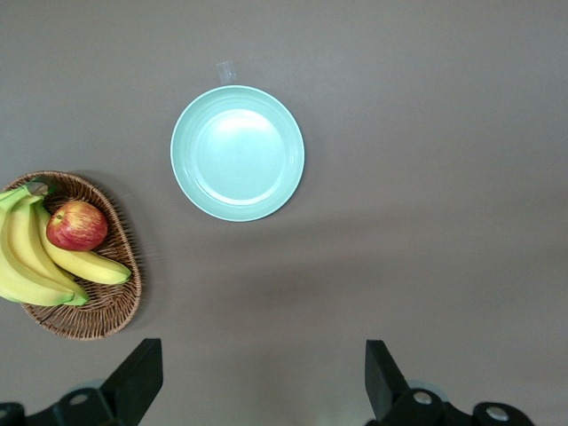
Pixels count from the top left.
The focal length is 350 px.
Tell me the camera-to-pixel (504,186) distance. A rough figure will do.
21 inches.
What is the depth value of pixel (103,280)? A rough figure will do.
21 inches.
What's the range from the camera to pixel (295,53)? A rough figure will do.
20 inches.
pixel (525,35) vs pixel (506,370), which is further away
Pixel (506,370).
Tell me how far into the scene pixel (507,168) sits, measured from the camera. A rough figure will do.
21 inches.
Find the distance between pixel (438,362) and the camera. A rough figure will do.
24 inches.
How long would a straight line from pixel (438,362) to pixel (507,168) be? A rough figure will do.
14 inches.
